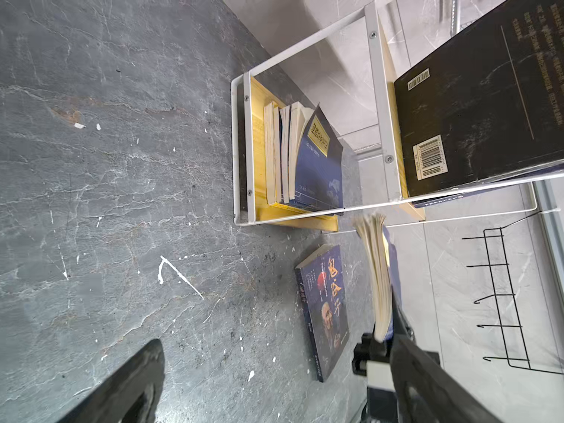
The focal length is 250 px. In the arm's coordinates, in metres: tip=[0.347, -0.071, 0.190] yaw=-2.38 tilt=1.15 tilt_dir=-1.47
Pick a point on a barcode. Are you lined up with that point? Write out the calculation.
Barcode: pixel (429, 159)
Where the gripper would land if lowered vertically: (89, 332)
Offset right in the image ≈ 0.197 m
Offset up in the image ≈ 0.154 m
Image right, in the arm's axes = (cos(yaw), sin(yaw)) = (cos(-2.38), sin(-2.38)) = (-0.724, -0.690)
Image up, in the arm's axes = (-sin(yaw), cos(yaw)) = (0.690, -0.724)
Move = offset right × image right + offset up × image up = 0.197 × (-0.724, -0.690) + 0.154 × (0.690, -0.724) = (-0.036, -0.247) m
New position = tip + move = (0.347, -0.071) + (-0.036, -0.247) = (0.311, -0.318) m
Distance to move = √((-0.036)² + (-0.247)²) = 0.250 m
Lined up (within 0.02 m)? 0.250 ≥ 0.02, so no
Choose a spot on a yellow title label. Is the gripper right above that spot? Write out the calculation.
Yellow title label: pixel (318, 135)
Where the gripper would land if lowered vertically: (89, 332)
Offset right in the image ≈ 0.213 m
Offset up in the image ≈ 0.248 m
Image right, in the arm's axes = (cos(yaw), sin(yaw)) = (cos(-2.38), sin(-2.38)) = (-0.724, -0.690)
Image up, in the arm's axes = (-sin(yaw), cos(yaw)) = (0.690, -0.724)
Move = offset right × image right + offset up × image up = 0.213 × (-0.724, -0.690) + 0.248 × (0.690, -0.724) = (0.017, -0.327) m
New position = tip + move = (0.347, -0.071) + (0.017, -0.327) = (0.364, -0.398) m
Distance to move = √(0.017² + (-0.327)²) = 0.327 m
Lined up (within 0.02 m)? 0.327 ≥ 0.02, so no
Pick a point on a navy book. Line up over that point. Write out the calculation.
Navy book: pixel (318, 174)
Where the gripper would land if lowered vertically: (89, 332)
Offset right in the image ≈ 0.241 m
Offset up in the image ≈ 0.203 m
Image right, in the arm's axes = (cos(yaw), sin(yaw)) = (cos(-2.38), sin(-2.38)) = (-0.724, -0.690)
Image up, in the arm's axes = (-sin(yaw), cos(yaw)) = (0.690, -0.724)
Move = offset right × image right + offset up × image up = 0.241 × (-0.724, -0.690) + 0.203 × (0.690, -0.724) = (-0.034, -0.313) m
New position = tip + move = (0.347, -0.071) + (-0.034, -0.313) = (0.313, -0.384) m
Distance to move = √((-0.034)² + (-0.313)²) = 0.315 m
Lined up before moving (within 0.02 m)? 0.315 ≥ 0.02, so no
